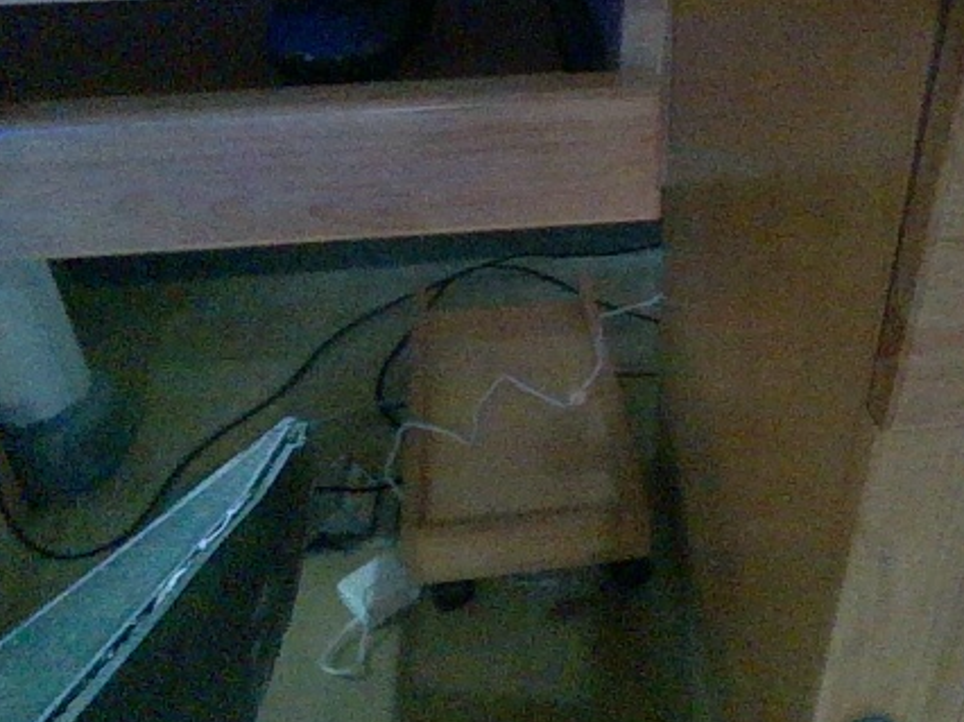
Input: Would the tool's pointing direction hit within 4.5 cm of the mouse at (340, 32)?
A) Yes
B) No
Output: B
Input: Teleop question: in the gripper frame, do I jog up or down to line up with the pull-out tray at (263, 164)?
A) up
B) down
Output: B
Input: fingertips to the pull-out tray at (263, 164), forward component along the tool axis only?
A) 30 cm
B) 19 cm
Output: B
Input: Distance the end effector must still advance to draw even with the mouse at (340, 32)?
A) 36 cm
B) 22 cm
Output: B
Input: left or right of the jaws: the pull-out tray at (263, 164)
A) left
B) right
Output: A
